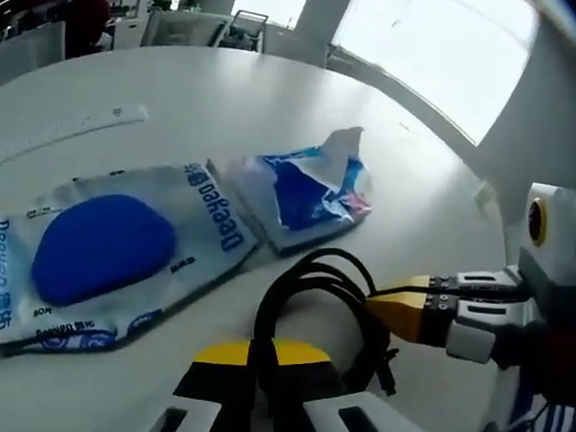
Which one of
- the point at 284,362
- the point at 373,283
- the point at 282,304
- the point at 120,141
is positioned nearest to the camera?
the point at 284,362

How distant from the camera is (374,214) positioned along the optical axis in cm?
24.8

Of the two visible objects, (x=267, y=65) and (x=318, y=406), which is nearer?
(x=318, y=406)

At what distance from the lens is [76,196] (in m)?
0.13

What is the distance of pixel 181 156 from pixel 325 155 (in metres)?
0.14

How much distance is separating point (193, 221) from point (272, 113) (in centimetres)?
23.0

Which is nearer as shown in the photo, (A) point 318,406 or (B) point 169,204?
(A) point 318,406

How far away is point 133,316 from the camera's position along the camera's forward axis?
0.356 feet

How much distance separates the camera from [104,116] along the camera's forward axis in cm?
22.3

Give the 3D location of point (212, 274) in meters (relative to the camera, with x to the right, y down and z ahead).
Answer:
(-0.049, 0.038, 0.145)

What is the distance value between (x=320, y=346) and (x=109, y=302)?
141 mm

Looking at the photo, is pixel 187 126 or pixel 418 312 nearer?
pixel 418 312

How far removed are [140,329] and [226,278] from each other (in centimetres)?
6.8

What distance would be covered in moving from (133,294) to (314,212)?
15.0 cm

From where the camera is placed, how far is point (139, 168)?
0.560 feet

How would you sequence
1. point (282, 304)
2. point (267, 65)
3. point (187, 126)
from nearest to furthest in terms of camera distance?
point (282, 304) → point (187, 126) → point (267, 65)

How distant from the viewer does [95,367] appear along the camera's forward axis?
0.08 meters

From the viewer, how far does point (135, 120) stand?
0.759 feet

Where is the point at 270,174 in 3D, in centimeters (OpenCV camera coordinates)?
(-1.4, -3.3, 18.5)

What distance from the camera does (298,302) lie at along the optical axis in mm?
158

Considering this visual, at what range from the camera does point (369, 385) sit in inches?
5.11

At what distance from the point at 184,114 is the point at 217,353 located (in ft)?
0.92

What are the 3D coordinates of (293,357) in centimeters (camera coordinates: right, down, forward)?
(0.3, 6.5, 9.4)
